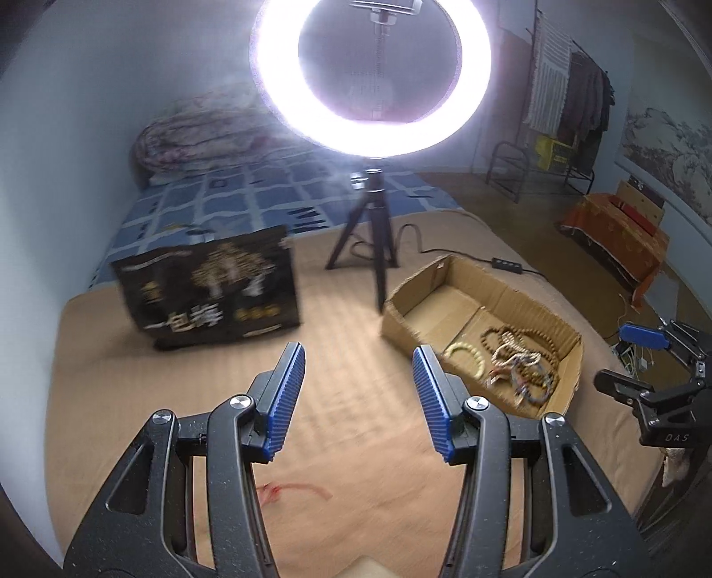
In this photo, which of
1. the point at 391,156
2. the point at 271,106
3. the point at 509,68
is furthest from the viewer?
the point at 509,68

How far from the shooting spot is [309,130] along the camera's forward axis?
25.9cm

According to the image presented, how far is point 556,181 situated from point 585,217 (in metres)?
1.413

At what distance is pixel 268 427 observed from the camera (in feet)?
0.229

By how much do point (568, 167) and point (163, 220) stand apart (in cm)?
277.7

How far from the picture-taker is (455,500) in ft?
0.658

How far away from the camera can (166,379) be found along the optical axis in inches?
10.95

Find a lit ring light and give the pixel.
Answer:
(372, 76)

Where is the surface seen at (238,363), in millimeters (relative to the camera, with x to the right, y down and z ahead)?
(-151, 106, 315)

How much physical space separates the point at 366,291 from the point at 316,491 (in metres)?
0.296

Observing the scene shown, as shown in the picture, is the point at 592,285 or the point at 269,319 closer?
the point at 269,319

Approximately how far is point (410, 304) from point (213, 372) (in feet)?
0.937

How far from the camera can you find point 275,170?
85.8 cm

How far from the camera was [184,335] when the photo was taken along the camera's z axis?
303 millimetres

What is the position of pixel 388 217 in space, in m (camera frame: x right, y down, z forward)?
(0.046, -0.093, 0.395)

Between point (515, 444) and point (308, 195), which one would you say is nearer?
point (515, 444)

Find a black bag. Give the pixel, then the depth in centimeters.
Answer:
(209, 289), 29.4 centimeters

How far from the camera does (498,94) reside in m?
1.570

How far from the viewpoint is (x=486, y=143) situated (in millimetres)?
1865
